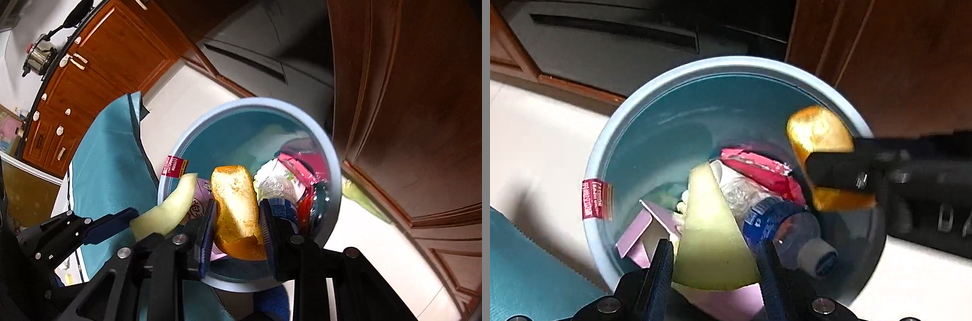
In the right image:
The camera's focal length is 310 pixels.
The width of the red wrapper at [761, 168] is 4 cm.
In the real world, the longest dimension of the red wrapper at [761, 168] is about 11 cm.
